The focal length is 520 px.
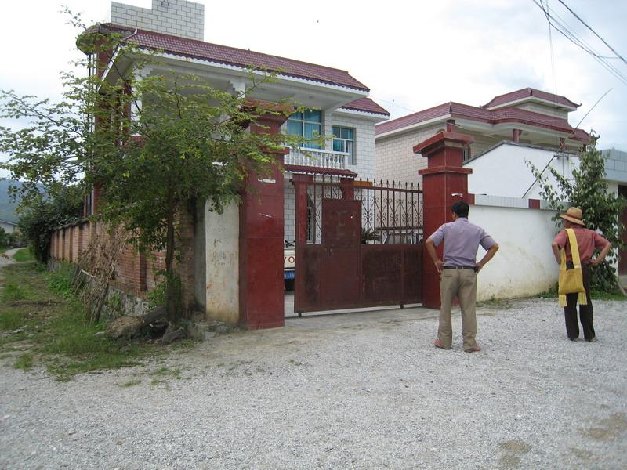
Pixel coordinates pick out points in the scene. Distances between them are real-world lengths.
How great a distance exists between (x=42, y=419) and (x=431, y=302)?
6.35 m

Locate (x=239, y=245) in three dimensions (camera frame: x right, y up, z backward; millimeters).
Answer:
(-1010, -144, -7051)

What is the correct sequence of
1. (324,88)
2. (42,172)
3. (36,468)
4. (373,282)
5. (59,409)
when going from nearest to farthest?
(36,468) < (59,409) < (42,172) < (373,282) < (324,88)

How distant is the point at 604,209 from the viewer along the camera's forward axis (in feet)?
34.3

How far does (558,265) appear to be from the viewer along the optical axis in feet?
34.4

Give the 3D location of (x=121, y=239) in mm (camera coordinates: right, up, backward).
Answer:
(-3511, -79, -9469)

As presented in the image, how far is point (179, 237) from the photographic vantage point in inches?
293

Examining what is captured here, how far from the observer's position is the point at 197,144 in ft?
18.6

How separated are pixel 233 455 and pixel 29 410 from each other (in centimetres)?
205

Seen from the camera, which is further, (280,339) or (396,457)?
(280,339)

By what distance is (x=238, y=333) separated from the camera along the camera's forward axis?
680cm

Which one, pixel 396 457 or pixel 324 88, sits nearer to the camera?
pixel 396 457

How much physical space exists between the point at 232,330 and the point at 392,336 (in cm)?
211

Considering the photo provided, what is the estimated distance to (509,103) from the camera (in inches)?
948

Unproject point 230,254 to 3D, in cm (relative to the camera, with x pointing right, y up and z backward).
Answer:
(-112, -26, -700)

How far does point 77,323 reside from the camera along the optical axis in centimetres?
966

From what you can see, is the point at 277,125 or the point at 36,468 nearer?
the point at 36,468

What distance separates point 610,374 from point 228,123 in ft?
15.9

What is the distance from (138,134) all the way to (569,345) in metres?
5.65

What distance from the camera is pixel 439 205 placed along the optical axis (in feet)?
28.4

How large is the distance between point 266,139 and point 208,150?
742mm

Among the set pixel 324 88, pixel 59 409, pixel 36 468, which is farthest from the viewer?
pixel 324 88

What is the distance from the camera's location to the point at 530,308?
29.0 feet
